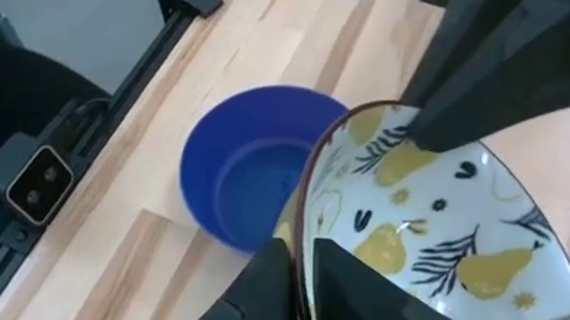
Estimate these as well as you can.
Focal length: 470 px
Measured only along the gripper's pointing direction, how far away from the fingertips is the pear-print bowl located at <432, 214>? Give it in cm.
4
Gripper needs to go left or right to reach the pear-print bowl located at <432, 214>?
right
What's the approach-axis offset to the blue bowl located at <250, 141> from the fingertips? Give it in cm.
22
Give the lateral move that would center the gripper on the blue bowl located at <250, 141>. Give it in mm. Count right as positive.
-15
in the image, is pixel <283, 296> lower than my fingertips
yes
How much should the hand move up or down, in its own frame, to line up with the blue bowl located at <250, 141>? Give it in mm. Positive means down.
41
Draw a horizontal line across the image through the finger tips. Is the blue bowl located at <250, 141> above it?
yes
